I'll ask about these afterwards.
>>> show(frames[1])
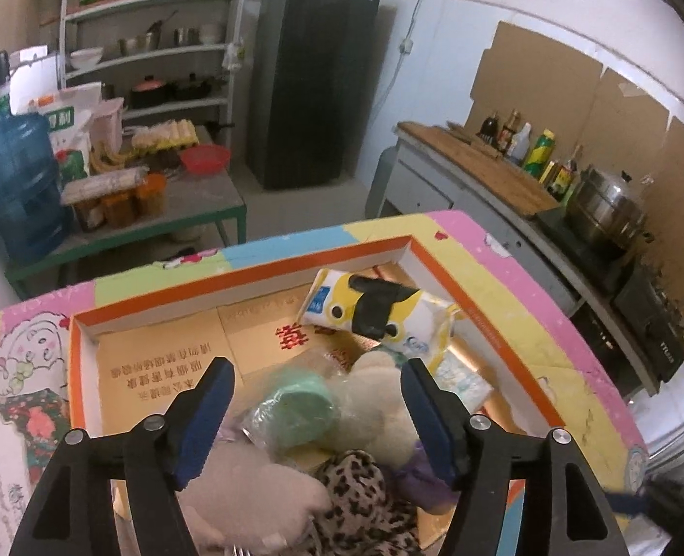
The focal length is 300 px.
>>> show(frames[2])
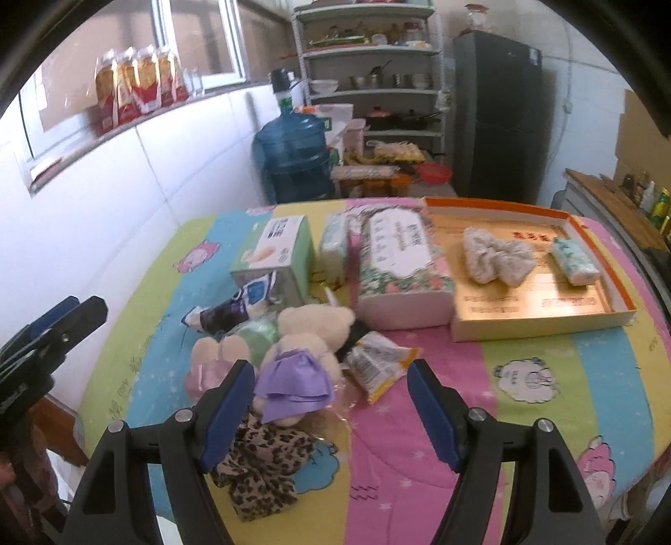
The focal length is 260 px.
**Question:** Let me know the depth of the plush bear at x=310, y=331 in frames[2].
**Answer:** 0.189 metres

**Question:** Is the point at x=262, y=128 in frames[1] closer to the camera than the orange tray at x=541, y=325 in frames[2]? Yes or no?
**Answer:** No

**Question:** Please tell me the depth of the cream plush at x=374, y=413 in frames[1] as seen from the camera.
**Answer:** 0.141 metres

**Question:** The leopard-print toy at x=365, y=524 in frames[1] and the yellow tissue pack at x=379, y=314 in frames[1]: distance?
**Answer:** 0.124 metres

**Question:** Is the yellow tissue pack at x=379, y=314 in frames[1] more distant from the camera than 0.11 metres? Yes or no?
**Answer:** Yes

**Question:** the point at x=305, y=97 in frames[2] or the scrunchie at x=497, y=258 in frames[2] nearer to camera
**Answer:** The scrunchie at x=497, y=258 in frames[2]

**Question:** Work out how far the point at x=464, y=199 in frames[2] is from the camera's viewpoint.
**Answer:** 0.337 metres

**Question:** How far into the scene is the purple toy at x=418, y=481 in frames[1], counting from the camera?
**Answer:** 0.120 metres

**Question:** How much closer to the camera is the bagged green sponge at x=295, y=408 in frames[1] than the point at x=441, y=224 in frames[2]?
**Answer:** 0.227 metres

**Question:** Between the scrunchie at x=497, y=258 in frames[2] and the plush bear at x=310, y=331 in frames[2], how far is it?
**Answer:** 0.216 metres

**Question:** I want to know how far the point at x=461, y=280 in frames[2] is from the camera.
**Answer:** 0.266 metres

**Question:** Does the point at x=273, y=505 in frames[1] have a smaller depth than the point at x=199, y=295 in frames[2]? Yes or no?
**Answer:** Yes

